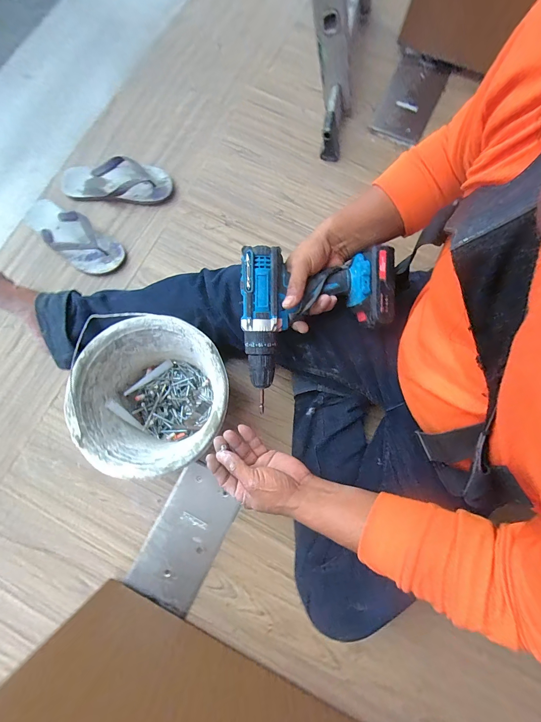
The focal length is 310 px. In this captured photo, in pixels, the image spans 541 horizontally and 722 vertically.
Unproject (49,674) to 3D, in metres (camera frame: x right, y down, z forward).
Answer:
(-0.258, 0.365, 0.357)

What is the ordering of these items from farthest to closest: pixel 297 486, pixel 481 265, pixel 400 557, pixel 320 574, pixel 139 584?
pixel 139 584 → pixel 320 574 → pixel 297 486 → pixel 400 557 → pixel 481 265

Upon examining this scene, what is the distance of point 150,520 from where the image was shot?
578mm

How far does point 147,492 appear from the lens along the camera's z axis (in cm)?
59.0

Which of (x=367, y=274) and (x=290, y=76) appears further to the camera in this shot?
(x=290, y=76)

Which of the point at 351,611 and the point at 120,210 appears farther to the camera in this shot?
the point at 120,210

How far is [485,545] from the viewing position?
30.4 centimetres

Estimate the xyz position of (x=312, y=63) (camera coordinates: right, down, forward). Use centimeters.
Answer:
(10.9, -77.5, 80.1)

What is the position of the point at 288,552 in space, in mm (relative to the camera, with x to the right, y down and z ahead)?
(33, 356, 571)

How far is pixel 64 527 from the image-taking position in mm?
575

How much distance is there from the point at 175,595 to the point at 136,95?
109.0 centimetres

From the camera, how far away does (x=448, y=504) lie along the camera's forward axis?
1.238 feet

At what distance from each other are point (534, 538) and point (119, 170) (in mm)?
933

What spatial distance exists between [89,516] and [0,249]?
0.597 metres

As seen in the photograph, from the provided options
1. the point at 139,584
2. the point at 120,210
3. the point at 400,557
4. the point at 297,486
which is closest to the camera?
the point at 400,557

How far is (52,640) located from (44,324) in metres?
0.486

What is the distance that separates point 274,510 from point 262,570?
0.276 metres

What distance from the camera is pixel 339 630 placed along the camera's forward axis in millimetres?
413

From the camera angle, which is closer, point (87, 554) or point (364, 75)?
point (87, 554)

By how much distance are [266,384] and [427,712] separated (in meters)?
0.625

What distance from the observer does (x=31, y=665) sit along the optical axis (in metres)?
0.358

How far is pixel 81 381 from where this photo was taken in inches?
19.18

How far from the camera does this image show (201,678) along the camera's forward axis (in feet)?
1.495
